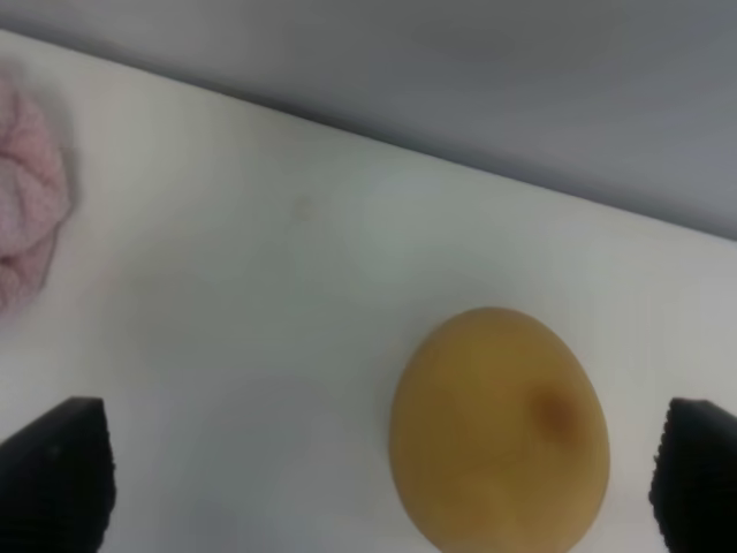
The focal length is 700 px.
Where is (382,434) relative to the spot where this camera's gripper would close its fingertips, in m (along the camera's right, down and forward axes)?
(0.001, 0.023, 0.116)

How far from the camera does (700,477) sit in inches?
4.15

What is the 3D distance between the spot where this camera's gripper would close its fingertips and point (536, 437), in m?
0.064

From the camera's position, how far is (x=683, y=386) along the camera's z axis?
0.754ft

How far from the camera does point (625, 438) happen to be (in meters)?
0.227

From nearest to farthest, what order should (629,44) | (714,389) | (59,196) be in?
(629,44) → (714,389) → (59,196)

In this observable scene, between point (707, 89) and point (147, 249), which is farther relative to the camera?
point (147, 249)

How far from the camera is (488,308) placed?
241 millimetres

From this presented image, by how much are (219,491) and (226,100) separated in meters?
0.149

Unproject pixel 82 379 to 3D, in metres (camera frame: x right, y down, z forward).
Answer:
(-0.103, 0.037, 0.253)

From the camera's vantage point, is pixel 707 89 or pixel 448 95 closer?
pixel 707 89

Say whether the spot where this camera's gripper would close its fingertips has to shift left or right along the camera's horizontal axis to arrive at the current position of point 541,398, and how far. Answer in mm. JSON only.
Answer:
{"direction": "right", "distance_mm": 39}

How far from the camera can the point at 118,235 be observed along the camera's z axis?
26.9 centimetres

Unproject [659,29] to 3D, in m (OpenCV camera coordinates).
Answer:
(0.071, -0.061, 0.174)

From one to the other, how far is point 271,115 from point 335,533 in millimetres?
157

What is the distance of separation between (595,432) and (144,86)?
0.713 feet

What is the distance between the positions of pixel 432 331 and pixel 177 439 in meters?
0.095

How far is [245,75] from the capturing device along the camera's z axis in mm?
280

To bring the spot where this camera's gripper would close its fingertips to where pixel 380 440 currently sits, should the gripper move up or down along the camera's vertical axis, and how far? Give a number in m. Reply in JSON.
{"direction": "down", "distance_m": 0.025}

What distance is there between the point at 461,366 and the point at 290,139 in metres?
0.132

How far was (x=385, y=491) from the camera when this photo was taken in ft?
0.756

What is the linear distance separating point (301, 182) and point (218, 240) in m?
0.038

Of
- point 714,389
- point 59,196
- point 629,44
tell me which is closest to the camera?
point 629,44

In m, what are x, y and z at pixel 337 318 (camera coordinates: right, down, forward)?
(-0.012, 0.015, 0.250)

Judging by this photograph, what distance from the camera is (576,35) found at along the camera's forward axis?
0.187m

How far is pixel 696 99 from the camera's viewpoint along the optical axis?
195mm

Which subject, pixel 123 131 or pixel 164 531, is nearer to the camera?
pixel 164 531
